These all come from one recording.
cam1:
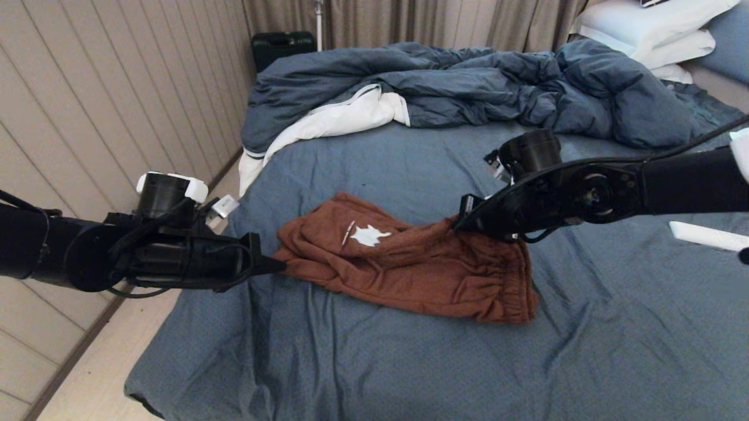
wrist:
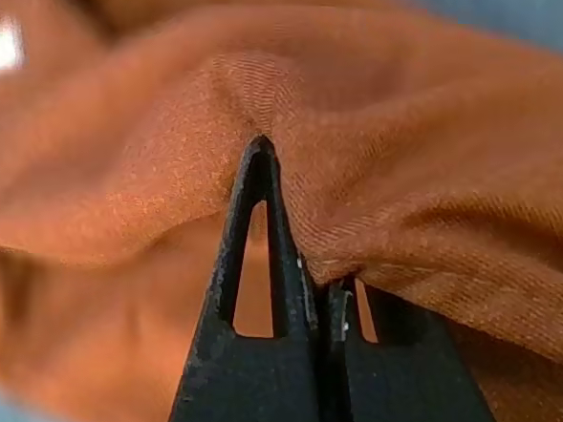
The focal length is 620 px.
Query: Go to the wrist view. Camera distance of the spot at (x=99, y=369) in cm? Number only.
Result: 21.8
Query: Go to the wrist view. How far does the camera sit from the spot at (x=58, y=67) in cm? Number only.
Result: 20.5
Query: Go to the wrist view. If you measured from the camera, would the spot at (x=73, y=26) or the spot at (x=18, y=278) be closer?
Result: spot at (x=73, y=26)
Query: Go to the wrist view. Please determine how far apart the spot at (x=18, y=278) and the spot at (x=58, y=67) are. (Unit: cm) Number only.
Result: 8.5
